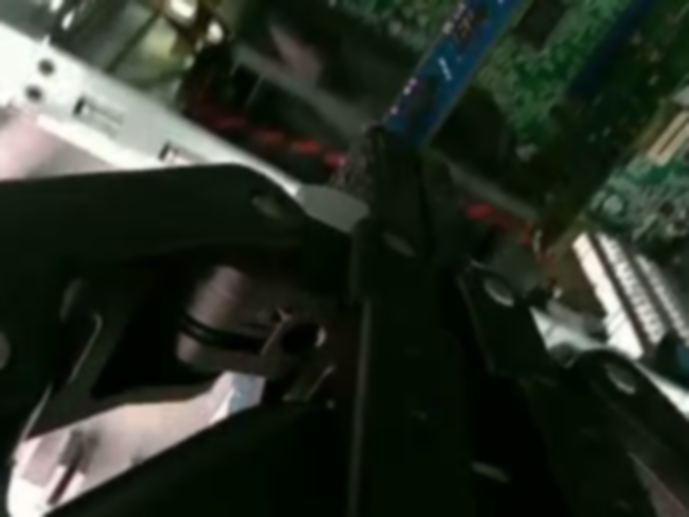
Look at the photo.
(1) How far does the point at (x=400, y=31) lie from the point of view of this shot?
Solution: 347mm.
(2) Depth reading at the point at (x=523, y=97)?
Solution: 360mm.
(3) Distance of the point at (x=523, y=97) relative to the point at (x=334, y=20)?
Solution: 107mm.
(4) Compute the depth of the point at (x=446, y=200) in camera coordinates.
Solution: 152mm.
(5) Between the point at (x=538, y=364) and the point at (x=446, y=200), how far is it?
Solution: 44mm.
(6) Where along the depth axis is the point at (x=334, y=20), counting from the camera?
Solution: 288mm.
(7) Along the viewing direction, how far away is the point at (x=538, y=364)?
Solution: 116mm.
